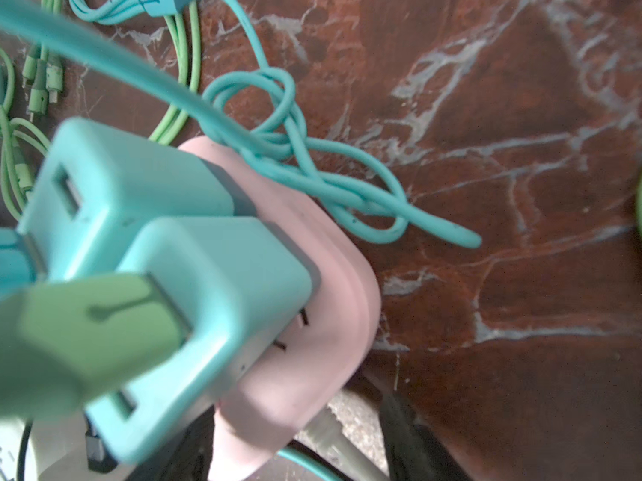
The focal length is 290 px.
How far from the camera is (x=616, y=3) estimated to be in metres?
0.088

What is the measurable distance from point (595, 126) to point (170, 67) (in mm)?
172

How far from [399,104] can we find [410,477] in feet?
0.347

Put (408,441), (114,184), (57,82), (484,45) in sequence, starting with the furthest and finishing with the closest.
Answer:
1. (57,82)
2. (484,45)
3. (408,441)
4. (114,184)

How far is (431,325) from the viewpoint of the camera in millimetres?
105

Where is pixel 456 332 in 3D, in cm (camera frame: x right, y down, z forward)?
(4.5, 2.9, 10.2)

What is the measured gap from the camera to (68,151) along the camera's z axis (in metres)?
0.052

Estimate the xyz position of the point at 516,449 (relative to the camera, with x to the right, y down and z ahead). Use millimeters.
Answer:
(61, 61, 98)

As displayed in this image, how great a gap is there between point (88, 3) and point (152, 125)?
96 millimetres

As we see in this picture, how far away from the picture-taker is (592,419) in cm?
9.2

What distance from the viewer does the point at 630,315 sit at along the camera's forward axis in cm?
8.9

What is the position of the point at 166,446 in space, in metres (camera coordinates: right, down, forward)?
(-0.037, 0.046, 0.067)

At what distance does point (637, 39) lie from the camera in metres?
0.087

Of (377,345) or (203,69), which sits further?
(203,69)

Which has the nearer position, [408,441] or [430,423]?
[408,441]

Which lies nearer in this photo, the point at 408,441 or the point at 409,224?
the point at 408,441

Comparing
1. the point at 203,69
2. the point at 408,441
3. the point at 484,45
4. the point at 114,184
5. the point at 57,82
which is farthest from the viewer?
the point at 57,82

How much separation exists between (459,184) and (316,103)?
0.200 feet

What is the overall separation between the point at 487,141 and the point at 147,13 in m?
0.177

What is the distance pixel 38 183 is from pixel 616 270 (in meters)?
0.147

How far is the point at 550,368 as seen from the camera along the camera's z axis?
94mm

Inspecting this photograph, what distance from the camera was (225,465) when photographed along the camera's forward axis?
97 mm

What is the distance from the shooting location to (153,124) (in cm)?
14.6
